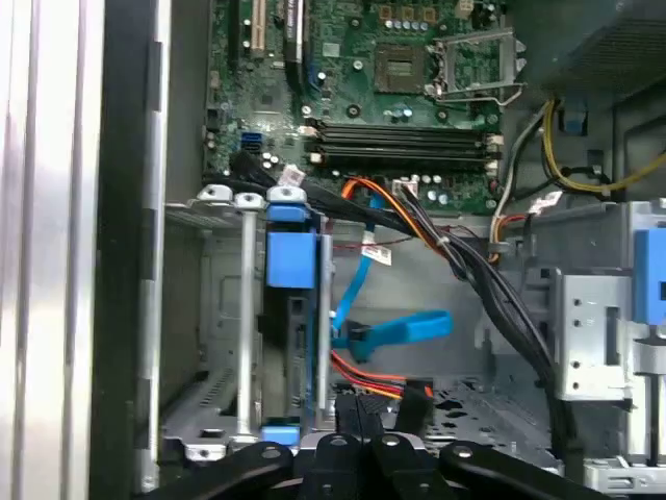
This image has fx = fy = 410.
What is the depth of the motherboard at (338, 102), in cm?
33.9
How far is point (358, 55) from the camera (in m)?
0.344
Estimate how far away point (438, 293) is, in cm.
36.1
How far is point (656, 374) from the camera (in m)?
0.200
